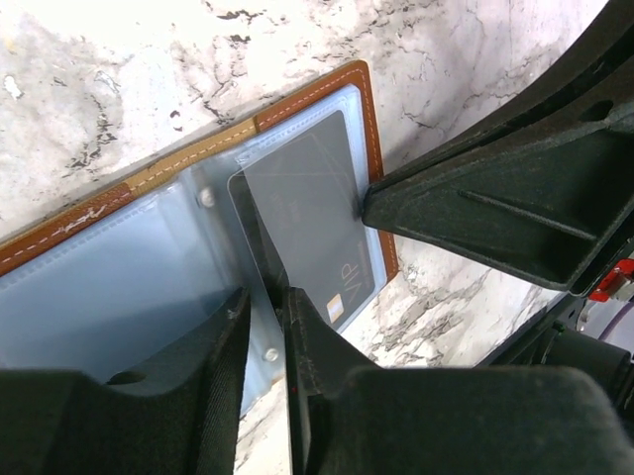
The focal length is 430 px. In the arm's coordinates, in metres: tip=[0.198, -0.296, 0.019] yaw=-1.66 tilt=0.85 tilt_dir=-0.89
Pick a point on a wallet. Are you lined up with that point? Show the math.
Wallet: at (232, 217)
Going straight down, the gripper lands at: (254, 289)
Error right in the image ≈ -0.007 m
Error up in the image ≈ 0.027 m
Image right, in the arm's axes = (cos(yaw), sin(yaw)) = (cos(-1.66), sin(-1.66)) = (-0.089, -0.996)
Image up, in the arm's axes = (-sin(yaw), cos(yaw)) = (0.996, -0.089)
Move = error right × image right + error up × image up = -0.007 × (-0.089, -0.996) + 0.027 × (0.996, -0.089) = (0.028, 0.005) m
New position = tip + move = (0.198, -0.296) + (0.028, 0.005) = (0.226, -0.291) m
Distance to move = √(0.028² + 0.005²) = 0.028 m
Lined up (within 0.02 m)? 0.028 ≥ 0.02, so no
